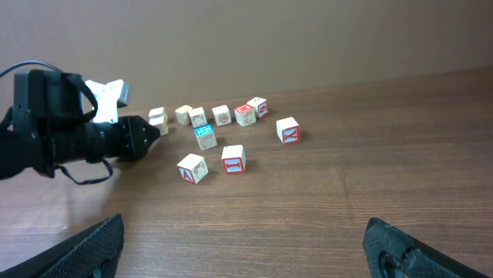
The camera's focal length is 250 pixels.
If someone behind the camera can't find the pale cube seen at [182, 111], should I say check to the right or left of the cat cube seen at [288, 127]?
Left.
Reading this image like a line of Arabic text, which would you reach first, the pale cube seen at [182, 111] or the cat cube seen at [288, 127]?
The cat cube.
